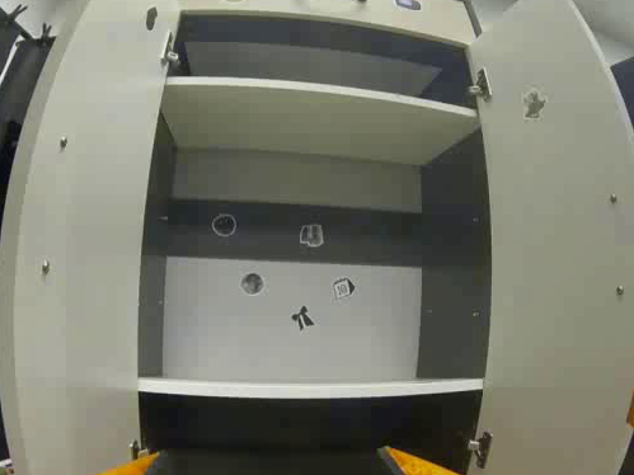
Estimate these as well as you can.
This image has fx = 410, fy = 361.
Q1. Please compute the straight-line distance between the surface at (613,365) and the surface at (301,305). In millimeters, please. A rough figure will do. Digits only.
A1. 540

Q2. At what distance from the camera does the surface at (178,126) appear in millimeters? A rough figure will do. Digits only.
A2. 644

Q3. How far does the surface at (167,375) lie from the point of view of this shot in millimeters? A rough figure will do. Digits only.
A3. 660

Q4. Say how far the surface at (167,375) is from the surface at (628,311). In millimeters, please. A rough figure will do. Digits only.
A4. 703

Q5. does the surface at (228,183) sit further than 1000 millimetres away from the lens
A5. no

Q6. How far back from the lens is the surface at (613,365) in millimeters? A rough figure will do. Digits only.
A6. 276

